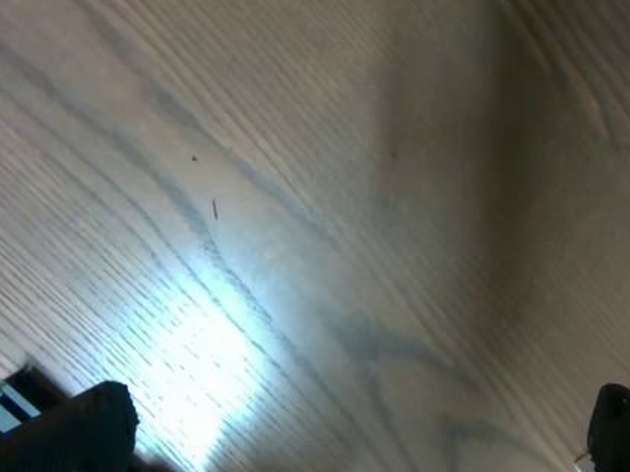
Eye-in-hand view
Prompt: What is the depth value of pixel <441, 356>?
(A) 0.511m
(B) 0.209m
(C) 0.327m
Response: (C) 0.327m

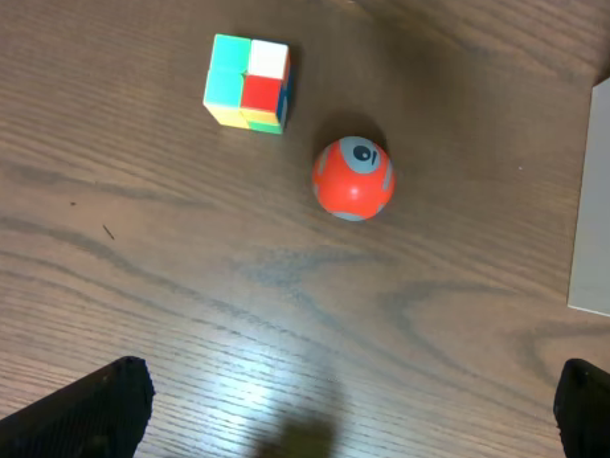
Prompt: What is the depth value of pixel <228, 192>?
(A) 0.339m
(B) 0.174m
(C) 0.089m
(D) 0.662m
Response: (A) 0.339m

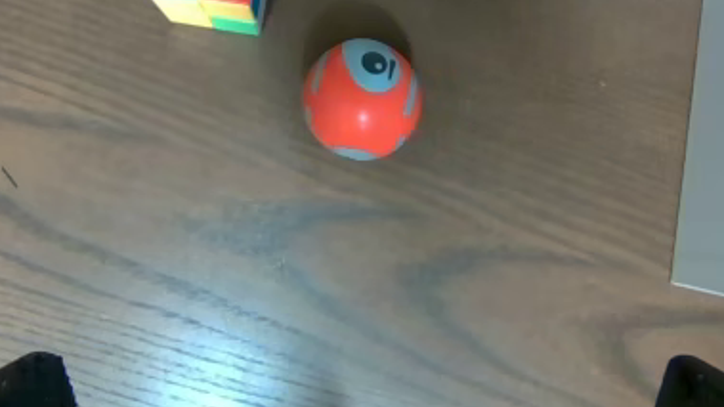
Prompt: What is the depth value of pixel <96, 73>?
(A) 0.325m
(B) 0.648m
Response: (A) 0.325m

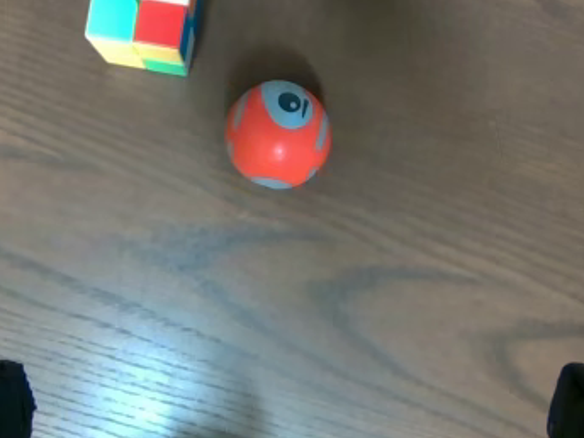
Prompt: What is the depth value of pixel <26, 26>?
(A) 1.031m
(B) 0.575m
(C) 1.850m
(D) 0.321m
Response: (D) 0.321m

